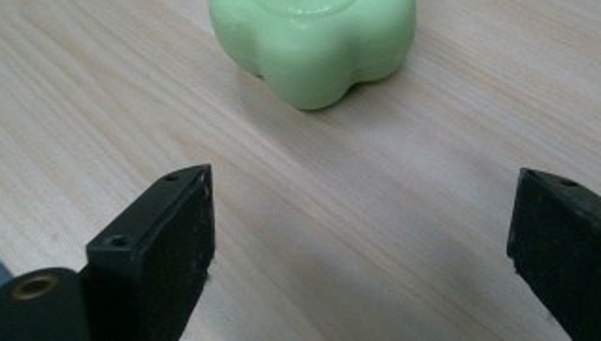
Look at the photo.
The depth of the soap at (315, 12) is 11.3 centimeters.
Pixel (445, 281) lies at roughly 12.0 centimeters from the camera.
Pixel (63, 49) sits 16.9 centimeters from the camera.
Pixel (558, 157) has a depth from the camera of 12.7 centimeters.
From the camera's viewpoint, the farther of pixel (238, 149) and pixel (507, 260) is pixel (238, 149).
